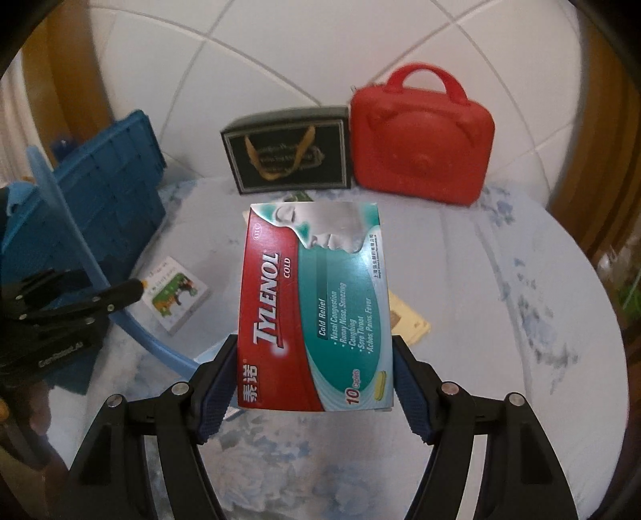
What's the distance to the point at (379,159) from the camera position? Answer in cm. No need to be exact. Roughly 44 cm.
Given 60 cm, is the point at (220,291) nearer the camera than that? Yep.
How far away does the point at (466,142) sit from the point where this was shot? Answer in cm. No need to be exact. Roughly 34 cm.
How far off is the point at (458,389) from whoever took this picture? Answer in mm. Roughly 69 mm.
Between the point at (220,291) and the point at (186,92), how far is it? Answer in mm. Roughly 576 mm.
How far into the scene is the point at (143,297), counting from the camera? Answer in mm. Roughly 377 mm.
